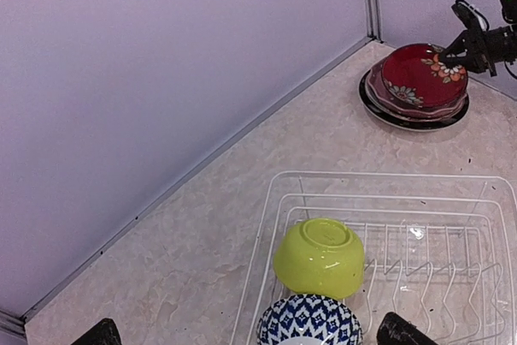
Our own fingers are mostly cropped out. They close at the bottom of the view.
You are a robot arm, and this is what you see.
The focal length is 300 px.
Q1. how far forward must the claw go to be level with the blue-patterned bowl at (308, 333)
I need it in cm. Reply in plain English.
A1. The along-axis distance from the fingertips to the blue-patterned bowl at (308, 333) works out to 10.2 centimeters.

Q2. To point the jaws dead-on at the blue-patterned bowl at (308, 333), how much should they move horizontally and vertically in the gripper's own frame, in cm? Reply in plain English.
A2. Aligning the claw with the blue-patterned bowl at (308, 333) in the tool frame takes 5.8 centimeters right and 14.2 centimeters down.

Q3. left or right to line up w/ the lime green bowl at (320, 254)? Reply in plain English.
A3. Aligning the TCP with the lime green bowl at (320, 254) requires a shift to the right.

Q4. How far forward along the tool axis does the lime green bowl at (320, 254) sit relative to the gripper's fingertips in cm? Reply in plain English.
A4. Measured along the approach axis, the fingertips are short of the lime green bowl at (320, 254) by 17.5 centimeters.

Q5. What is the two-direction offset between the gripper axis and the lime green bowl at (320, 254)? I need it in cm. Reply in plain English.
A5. The in-plane displacement from the gripper axis to the lime green bowl at (320, 254) amounts to 7.8 centimeters right and 10.8 centimeters down.

